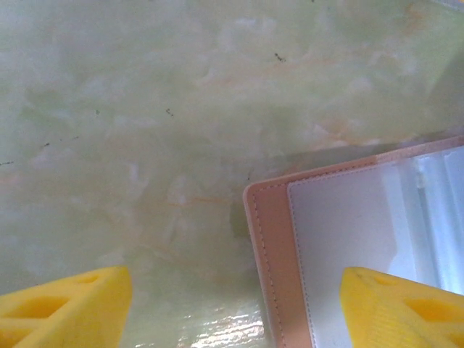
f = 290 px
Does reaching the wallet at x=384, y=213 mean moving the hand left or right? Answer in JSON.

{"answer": "right"}

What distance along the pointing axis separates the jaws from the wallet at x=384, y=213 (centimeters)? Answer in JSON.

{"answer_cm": 3.3}

